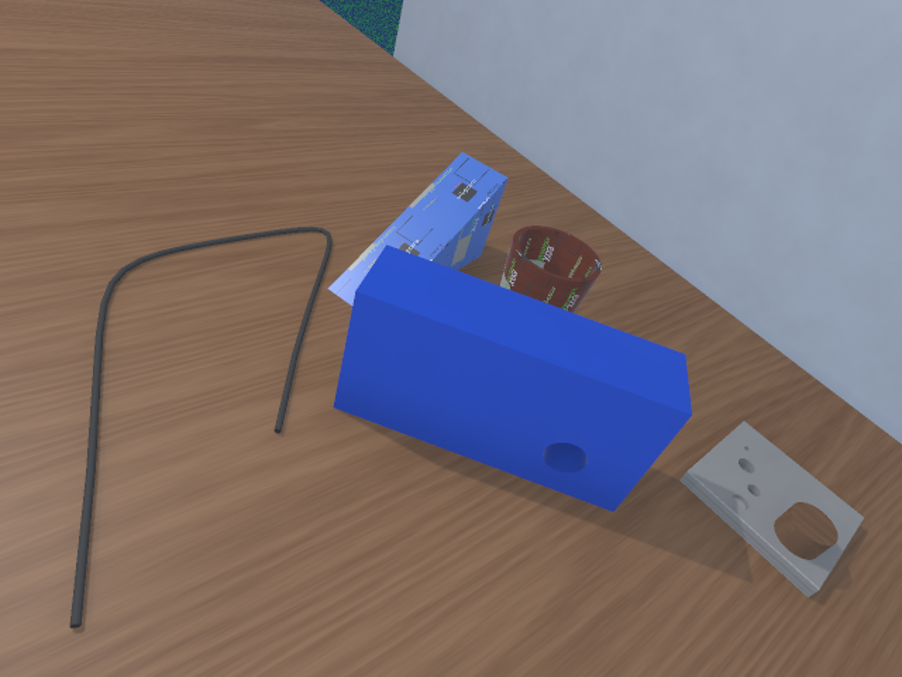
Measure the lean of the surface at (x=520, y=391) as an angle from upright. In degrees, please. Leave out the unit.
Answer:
0
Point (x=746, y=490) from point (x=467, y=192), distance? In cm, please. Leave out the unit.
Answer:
29.1
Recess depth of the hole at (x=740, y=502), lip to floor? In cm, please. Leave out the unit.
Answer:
0.3
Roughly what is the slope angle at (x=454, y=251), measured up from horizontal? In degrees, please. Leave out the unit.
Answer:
90
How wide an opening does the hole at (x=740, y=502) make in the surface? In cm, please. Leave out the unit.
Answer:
1.1
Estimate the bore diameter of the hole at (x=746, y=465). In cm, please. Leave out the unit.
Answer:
1.2
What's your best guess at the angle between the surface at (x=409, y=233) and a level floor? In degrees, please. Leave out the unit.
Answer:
28
